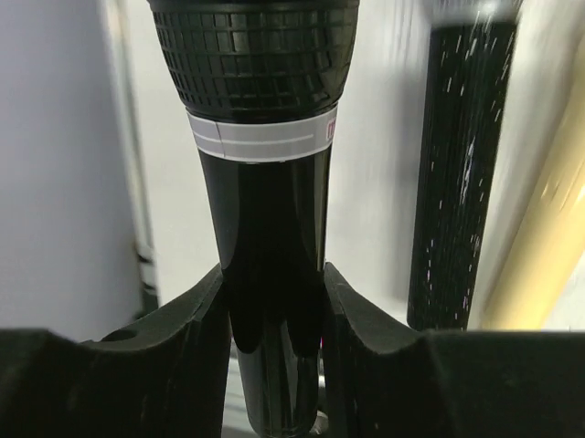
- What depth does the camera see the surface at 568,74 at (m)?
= 0.183
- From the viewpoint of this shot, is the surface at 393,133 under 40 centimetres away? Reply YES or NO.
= YES
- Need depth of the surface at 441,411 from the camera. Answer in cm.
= 3.4
